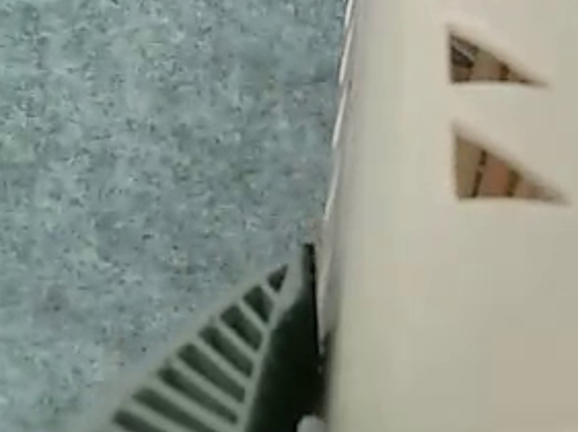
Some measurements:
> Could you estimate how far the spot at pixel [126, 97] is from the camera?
0.23 m
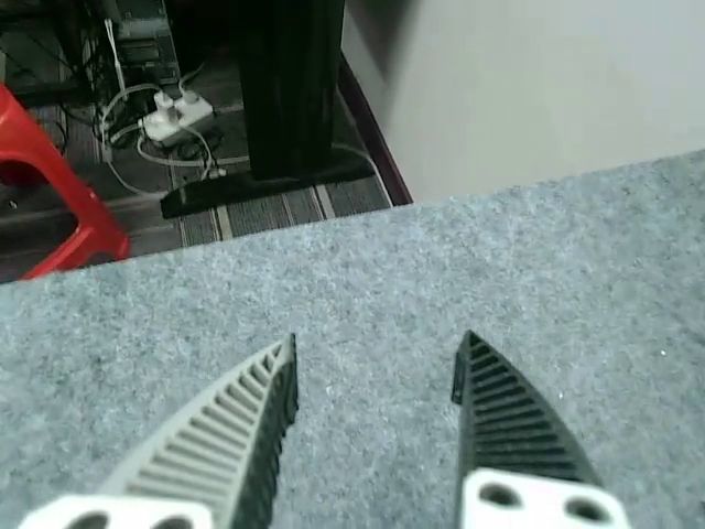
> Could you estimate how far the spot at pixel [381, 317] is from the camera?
0.30 m
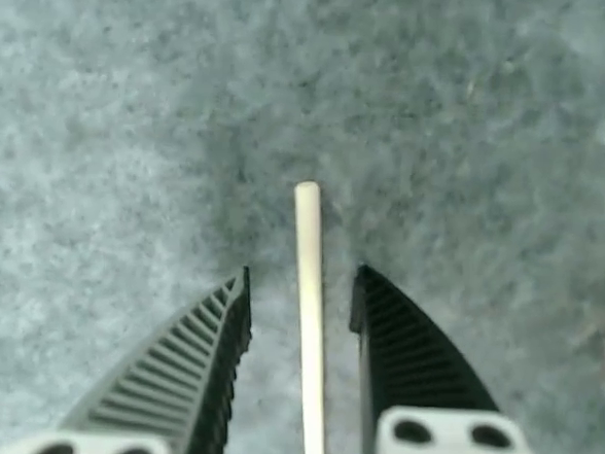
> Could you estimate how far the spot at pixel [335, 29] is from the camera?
0.12 m
